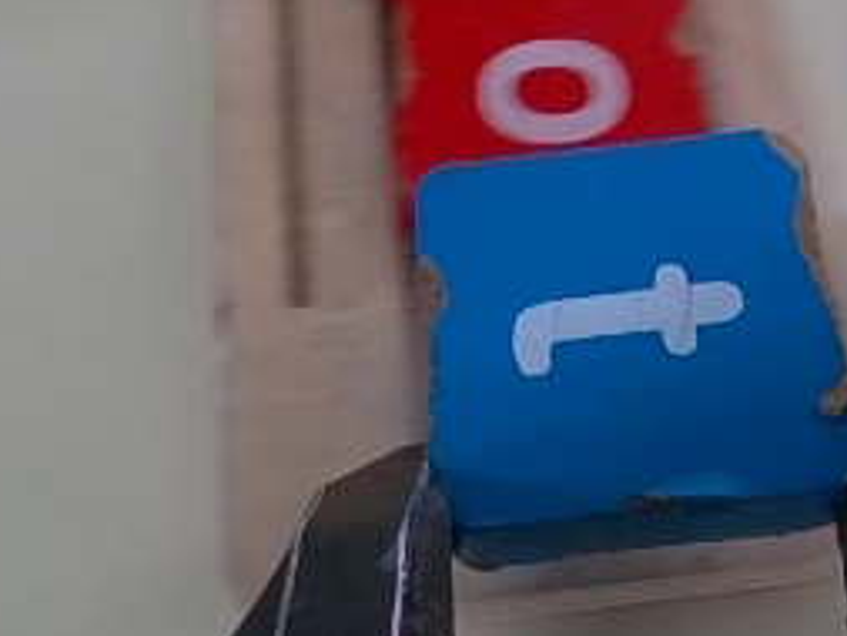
Suppose you stand behind the camera facing the same way. Which shoulder, left or right, is the blue block at (x=637, y=339) closer to?
=> Right
Which half, top or bottom, does the blue block at (x=637, y=339) occupy after the frame is given a three-quarter turn anticlockwise?
=> Bottom
